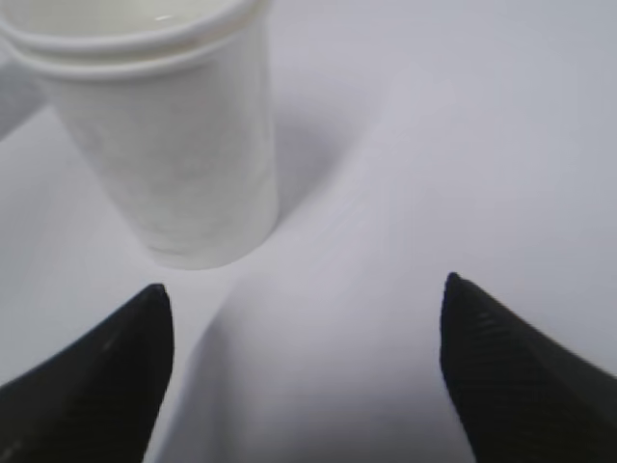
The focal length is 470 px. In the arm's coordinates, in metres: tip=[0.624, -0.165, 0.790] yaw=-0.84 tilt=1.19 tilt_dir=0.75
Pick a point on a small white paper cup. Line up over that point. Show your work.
Small white paper cup: at (174, 135)
Going straight down, the gripper lands at: (310, 356)
Error right in the picture: about -0.029 m
Error up in the picture: about 0.027 m
Picture right, in the arm's axes = (cos(yaw), sin(yaw)) = (cos(-0.84), sin(-0.84)) = (0.667, -0.745)
Picture up, in the arm's axes = (-sin(yaw), cos(yaw)) = (0.745, 0.667)
Move = error right * picture right + error up * picture up = -0.029 * (0.667, -0.745) + 0.027 * (0.745, 0.667) = (0.001, 0.040) m
Goal = tip + move = (0.624, -0.165) + (0.001, 0.040) = (0.625, -0.125) m
Distance to move = sqrt(0.001^2 + 0.040^2) = 0.040 m
Already lined up (within 0.02 m)? 0.040 >= 0.02, so no
